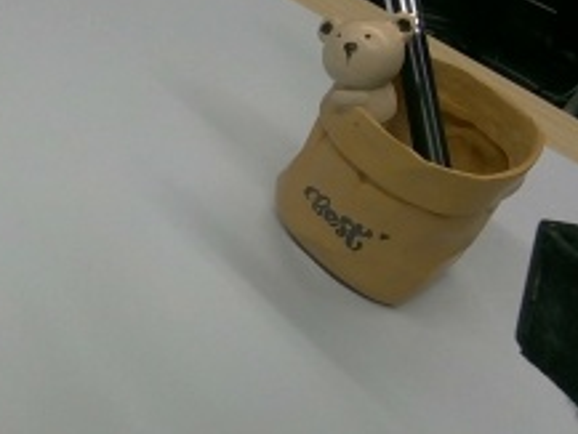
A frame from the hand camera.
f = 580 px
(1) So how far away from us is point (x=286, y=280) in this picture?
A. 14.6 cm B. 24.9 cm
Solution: B
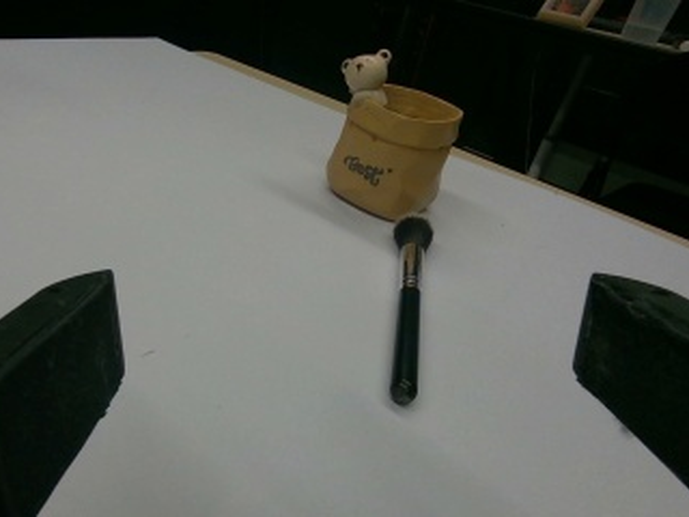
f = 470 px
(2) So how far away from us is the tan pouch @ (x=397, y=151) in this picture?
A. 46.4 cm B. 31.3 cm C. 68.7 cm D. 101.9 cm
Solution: B
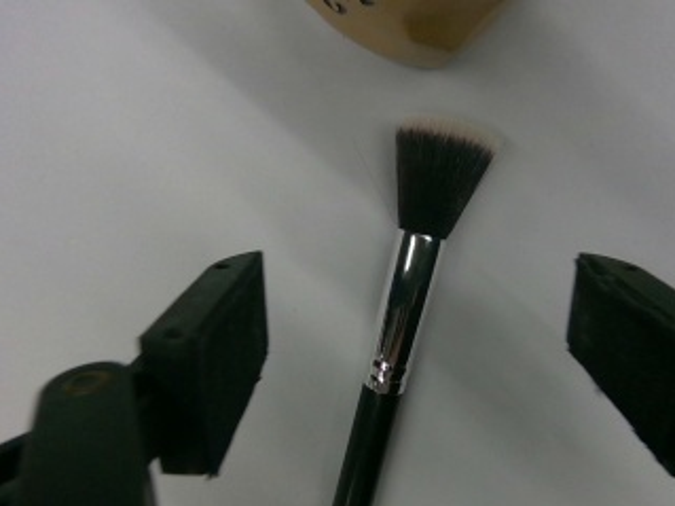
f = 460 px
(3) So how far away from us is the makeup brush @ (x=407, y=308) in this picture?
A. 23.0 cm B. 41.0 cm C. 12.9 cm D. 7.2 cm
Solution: C
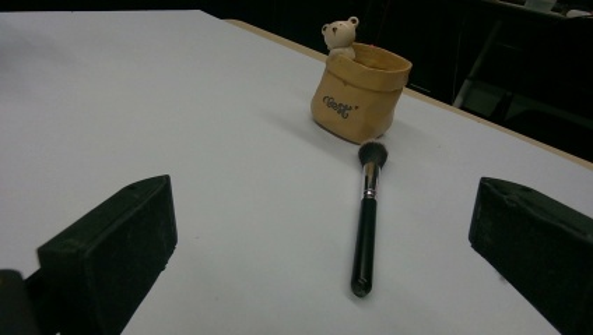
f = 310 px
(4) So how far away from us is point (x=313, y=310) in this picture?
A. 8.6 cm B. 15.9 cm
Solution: B
